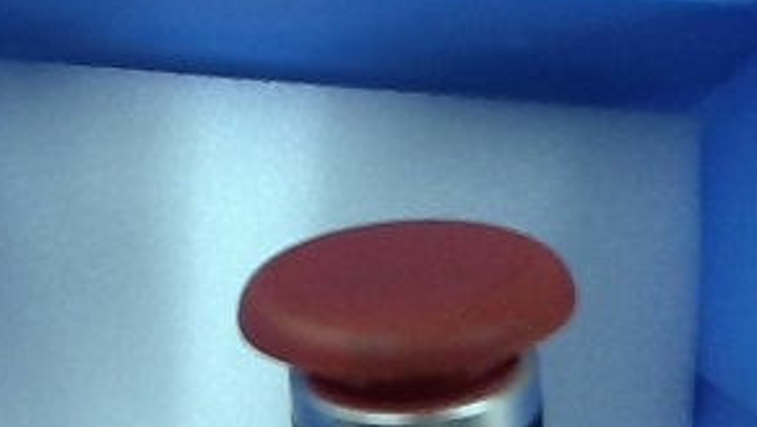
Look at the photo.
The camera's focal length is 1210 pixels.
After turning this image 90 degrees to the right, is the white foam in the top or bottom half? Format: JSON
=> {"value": "top"}
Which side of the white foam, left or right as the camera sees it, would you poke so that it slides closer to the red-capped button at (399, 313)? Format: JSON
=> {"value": "left"}
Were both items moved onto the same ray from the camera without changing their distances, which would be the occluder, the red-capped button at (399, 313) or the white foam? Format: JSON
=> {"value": "the red-capped button"}
